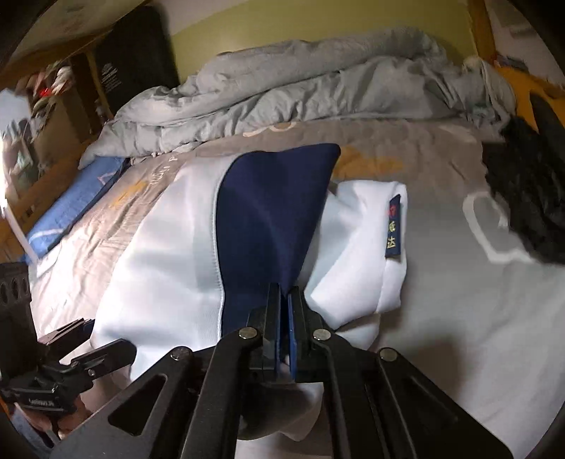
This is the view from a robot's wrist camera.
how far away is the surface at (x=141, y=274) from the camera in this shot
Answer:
Somewhere near 12.3cm.
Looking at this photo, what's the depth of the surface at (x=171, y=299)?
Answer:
Roughly 11.3cm from the viewpoint.
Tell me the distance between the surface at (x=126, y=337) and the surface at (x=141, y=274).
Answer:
Estimated: 4.7cm.
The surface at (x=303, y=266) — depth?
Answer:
Its depth is about 12.0cm.
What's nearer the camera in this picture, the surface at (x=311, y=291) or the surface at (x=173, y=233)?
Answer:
The nearer one is the surface at (x=311, y=291).
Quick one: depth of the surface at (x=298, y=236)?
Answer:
Its depth is about 12.3cm.
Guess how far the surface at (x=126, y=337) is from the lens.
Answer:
Looks like 10.7cm.
